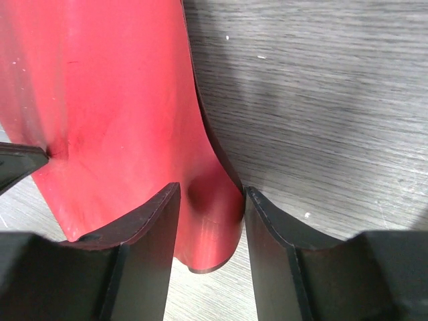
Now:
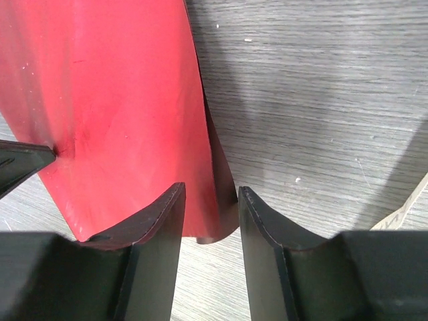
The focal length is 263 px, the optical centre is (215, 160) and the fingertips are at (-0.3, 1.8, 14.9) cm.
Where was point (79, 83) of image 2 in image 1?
[72, 86]
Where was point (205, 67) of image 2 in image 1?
[210, 82]
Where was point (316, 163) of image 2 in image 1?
[330, 200]
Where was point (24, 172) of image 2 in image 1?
[14, 175]
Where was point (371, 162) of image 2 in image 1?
[393, 206]
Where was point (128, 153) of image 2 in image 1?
[123, 159]
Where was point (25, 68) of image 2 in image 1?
[16, 63]
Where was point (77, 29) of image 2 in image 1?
[70, 28]
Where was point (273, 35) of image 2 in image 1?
[292, 54]
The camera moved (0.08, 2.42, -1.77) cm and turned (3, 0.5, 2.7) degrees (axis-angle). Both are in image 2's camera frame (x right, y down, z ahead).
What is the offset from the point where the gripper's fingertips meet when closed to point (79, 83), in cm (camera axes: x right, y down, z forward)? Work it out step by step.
Same point in image 1: (72, 86)
Lens distortion: small
With the camera's turn undone = (72, 86) rotated by (-3, -0.5, -2.7) degrees = (68, 107)
Disparity in y = 107 - 83 = 24 px
Pixels from centre = 107 - 160 = -53 px
Depth = (focal length · move down - pixels from centre · move ahead) / disparity = (263 · 2.42 - (-53) · (-1.77)) / 24 = (636.46 - 93.81) / 24 = 542.65 / 24 = 22.6 cm
Right of the camera = (x - centre x) · depth / focal length = (79 - 215) · 22.6 / 263 = -11.7 cm
Down from the camera = (y - centre y) · depth / focal length = (83 - 160) · 22.6 / 263 = -6.6 cm
Offset = (right, down, depth) - fingertips = (-11.7, -6.6, 22.6) - (-0.3, 1.8, 14.9) = (-11.4, -8.4, 7.7) cm
Would closing now pinch that exact spot? no
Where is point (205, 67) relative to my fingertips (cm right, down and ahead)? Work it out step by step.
Same point in image 1: (210, 82)
Lens distortion: small
With the camera's turn undone = (210, 82) rotated by (-3, -0.5, -2.7) degrees = (204, 97)
Disparity in y = 97 - 67 = 30 px
Pixels from centre = 97 - 160 = -63 px
Depth = (focal length · move down - pixels from centre · move ahead) / disparity = (263 · 2.42 - (-63) · (-1.77)) / 30 = (636.46 - 111.51) / 30 = 524.95 / 30 = 17.5 cm
Right of the camera = (x - centre x) · depth / focal length = (205 - 215) · 17.5 / 263 = -0.7 cm
Down from the camera = (y - centre y) · depth / focal length = (67 - 160) · 17.5 / 263 = -6.2 cm
Offset = (right, down, depth) - fingertips = (-0.7, -6.2, 17.5) - (-0.3, 1.8, 14.9) = (-0.4, -8.0, 2.6) cm
Would closing now pinch that exact spot? no
